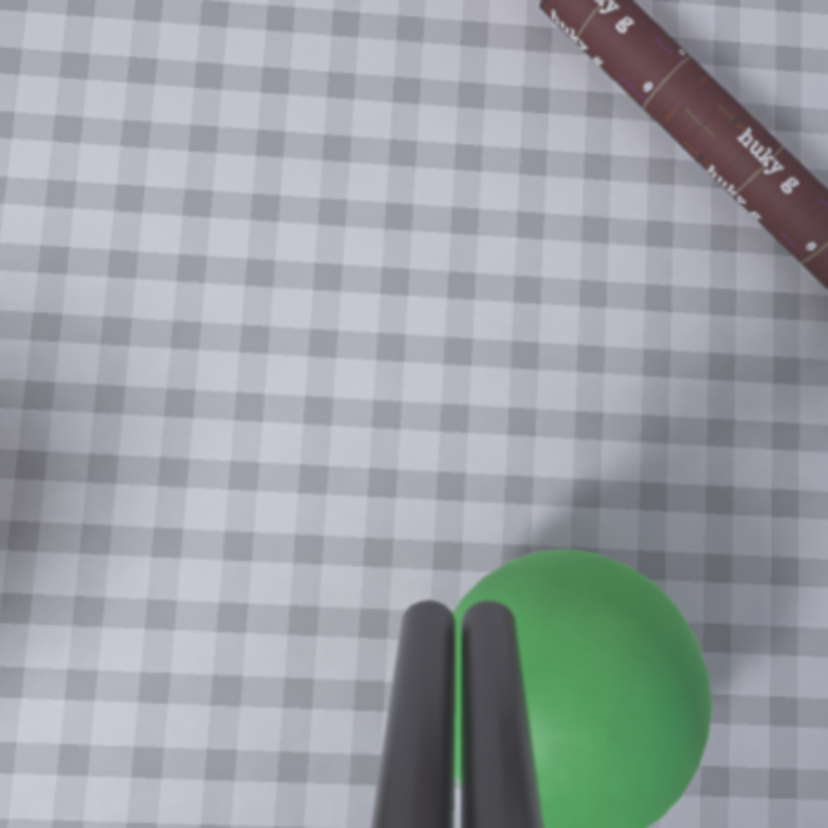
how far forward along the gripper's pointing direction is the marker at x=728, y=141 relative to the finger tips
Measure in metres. 0.080
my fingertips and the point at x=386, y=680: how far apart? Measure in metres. 0.068
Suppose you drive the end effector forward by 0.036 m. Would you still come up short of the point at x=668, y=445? Yes
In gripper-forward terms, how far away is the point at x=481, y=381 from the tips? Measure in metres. 0.074
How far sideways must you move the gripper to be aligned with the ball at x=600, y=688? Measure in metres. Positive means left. -0.024
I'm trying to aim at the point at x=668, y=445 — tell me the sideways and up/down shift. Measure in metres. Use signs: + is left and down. [-0.053, -0.010]
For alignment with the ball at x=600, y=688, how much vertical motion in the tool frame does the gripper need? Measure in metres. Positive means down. 0.013
